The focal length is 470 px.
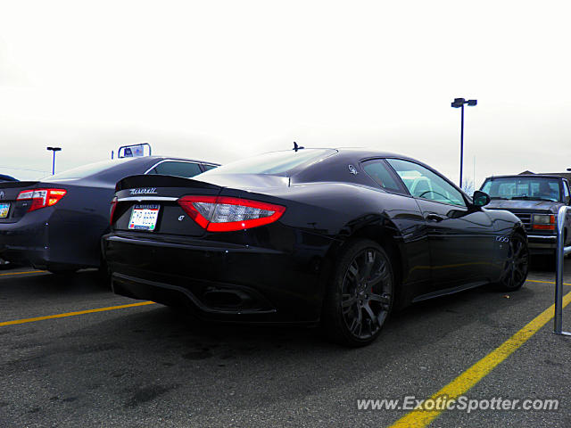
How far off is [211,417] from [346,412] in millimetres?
620

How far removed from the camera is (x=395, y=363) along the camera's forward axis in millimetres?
2840

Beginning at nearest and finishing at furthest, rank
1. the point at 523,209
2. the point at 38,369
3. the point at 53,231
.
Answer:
the point at 38,369 < the point at 53,231 < the point at 523,209

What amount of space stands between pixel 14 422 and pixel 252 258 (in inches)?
52.0

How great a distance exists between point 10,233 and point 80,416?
10.2 ft

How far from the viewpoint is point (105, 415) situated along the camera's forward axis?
2.10 metres

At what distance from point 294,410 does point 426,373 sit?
0.91m

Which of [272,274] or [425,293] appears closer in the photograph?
[272,274]

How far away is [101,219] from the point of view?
481 cm

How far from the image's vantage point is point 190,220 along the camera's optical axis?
2.75 m

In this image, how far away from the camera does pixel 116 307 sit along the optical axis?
14.1 ft

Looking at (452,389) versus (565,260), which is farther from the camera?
(565,260)

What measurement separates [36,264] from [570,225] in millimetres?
7881

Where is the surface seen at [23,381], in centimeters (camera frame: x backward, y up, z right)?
(-248, -88, -138)

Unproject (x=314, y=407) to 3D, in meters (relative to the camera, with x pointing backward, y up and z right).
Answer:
(-2.22, -0.91, 0.14)

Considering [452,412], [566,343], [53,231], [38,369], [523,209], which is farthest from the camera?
[523,209]

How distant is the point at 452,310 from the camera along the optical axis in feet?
14.0

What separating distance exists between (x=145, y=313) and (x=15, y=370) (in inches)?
55.5

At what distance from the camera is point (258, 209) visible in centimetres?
267

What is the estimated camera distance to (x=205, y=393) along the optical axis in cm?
235

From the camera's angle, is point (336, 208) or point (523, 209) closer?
point (336, 208)

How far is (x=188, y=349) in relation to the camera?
304 centimetres

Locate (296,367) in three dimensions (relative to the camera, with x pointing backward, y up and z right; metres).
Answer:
(-2.75, -0.90, 0.07)
